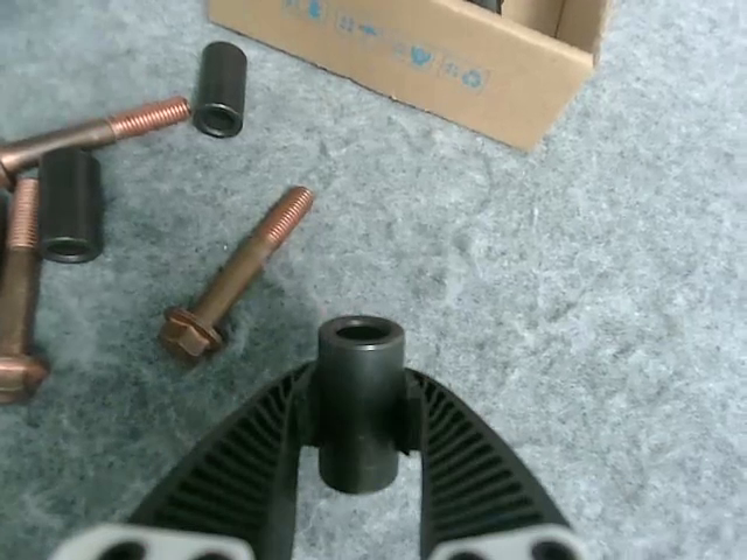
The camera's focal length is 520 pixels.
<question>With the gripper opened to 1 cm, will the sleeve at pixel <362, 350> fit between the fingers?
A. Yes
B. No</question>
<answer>B.</answer>
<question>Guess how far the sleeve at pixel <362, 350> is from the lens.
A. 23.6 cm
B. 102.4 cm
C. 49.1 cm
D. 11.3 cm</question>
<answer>D.</answer>
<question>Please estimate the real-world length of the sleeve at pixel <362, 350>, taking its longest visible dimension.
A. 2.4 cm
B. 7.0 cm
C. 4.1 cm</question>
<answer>C.</answer>
